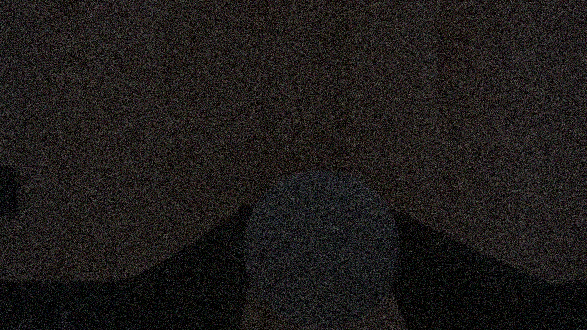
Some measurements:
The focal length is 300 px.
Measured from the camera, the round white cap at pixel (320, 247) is 3.3 inches away.
